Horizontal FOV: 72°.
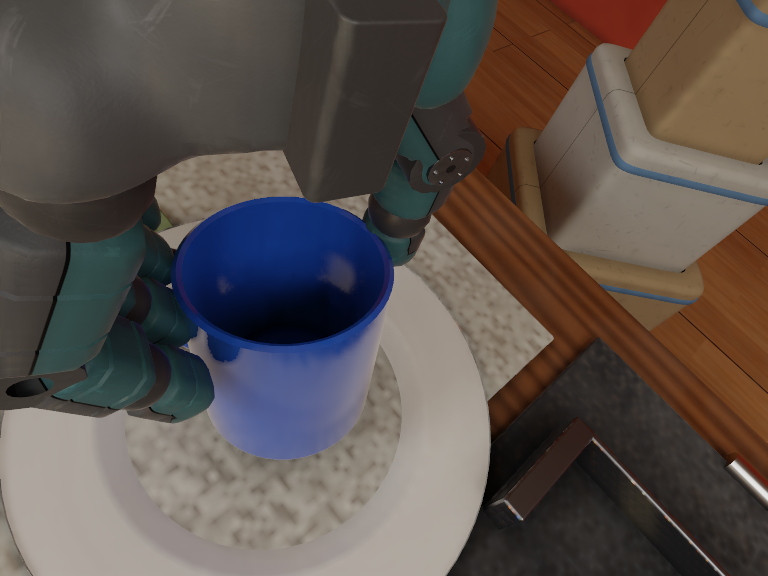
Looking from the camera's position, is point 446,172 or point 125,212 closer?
point 125,212

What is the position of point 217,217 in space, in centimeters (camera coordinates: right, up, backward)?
(-7.3, 3.1, -23.3)

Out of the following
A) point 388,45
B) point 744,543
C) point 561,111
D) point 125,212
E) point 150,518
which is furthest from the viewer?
point 561,111

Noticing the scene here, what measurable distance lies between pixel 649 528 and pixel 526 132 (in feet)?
2.687

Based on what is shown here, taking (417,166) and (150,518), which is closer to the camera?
(417,166)

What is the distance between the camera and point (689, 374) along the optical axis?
1.317 ft

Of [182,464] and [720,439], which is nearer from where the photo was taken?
[182,464]

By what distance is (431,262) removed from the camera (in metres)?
0.387

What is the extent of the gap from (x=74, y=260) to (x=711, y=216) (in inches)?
34.30

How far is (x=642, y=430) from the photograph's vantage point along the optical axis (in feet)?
1.162

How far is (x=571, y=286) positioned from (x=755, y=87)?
44.2cm

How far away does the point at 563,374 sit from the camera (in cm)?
36.2

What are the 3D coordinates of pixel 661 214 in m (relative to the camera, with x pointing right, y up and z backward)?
(0.407, 0.108, -0.777)

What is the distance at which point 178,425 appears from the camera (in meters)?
0.283

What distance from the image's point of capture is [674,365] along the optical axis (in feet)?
1.320

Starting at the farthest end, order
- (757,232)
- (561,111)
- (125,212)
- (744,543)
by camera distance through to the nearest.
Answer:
(757,232)
(561,111)
(744,543)
(125,212)

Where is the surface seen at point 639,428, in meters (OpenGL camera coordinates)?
(0.171, -0.094, -0.355)

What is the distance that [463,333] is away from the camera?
35.0cm

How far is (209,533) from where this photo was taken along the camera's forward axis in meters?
0.260

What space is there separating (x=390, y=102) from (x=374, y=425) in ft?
0.862

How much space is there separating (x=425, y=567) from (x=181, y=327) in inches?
6.90

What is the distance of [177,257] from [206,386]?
5.5 cm

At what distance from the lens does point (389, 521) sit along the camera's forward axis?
27.8 cm
